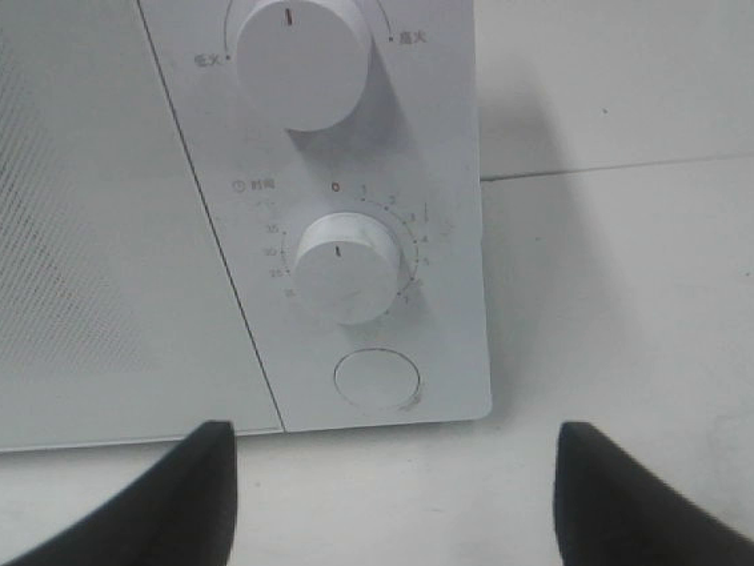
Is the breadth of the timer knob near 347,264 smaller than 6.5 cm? yes
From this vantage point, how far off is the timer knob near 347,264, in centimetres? 22.0 cm
